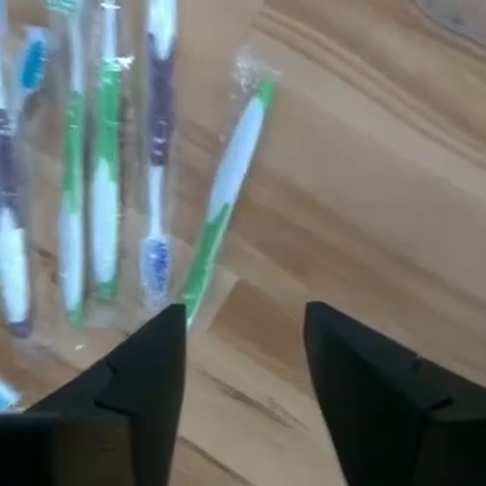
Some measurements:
- To narrow the gap between the purple-bristled toothbrush seen at x=15, y=238 and the green handle seen at x=212, y=235 by nudging only the green handle seen at x=212, y=235, which side of the green handle seen at x=212, y=235 do you touch, right or left, in the camera's view?
- right
- Would the left-right distance between the green toothbrush seen at x=234, y=168 and the purple-bristled toothbrush seen at x=15, y=238 start shrinking if the green toothbrush seen at x=234, y=168 rolled toward the right of the picture?
- no
